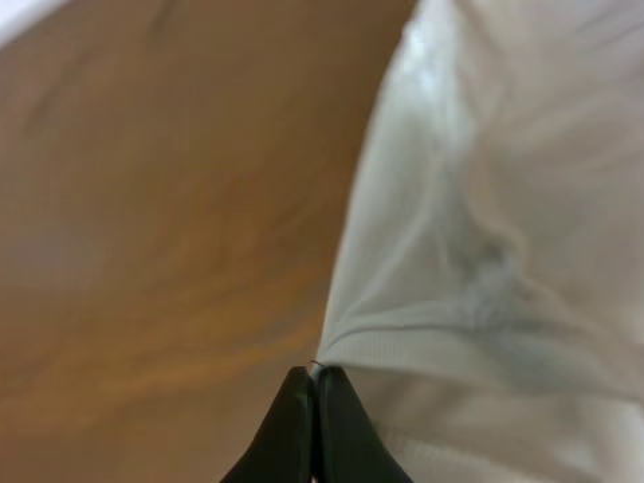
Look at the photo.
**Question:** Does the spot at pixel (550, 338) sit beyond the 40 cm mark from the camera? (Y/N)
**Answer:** N

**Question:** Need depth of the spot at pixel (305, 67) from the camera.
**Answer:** Around 26 cm

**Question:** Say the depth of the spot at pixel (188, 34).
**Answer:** Around 30 cm

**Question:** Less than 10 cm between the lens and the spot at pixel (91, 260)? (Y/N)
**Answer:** N

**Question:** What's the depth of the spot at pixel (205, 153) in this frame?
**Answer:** Around 28 cm

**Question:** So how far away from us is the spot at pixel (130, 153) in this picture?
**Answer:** Around 31 cm

